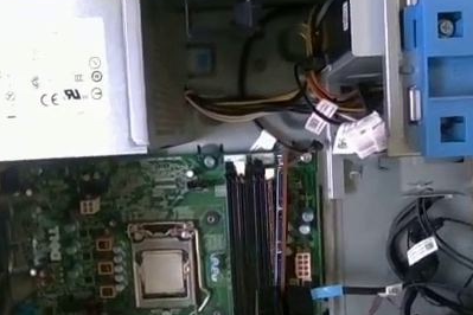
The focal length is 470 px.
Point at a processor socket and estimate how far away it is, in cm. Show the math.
Position in the image: (165, 246)
Edges: (163, 223), (173, 306)
Apparent span = sqrt((173 - 163)^2 + (306 - 223)^2) = 84 px
True span: about 6.4 cm
Distance from the camera = focal length * true span / apparent span = 470 * 6.4 / 84 = 35.8 cm
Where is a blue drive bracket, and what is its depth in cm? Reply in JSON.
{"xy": [460, 25], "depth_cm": 19.3}
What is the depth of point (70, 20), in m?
0.205
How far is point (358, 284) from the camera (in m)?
0.374
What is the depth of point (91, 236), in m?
0.357
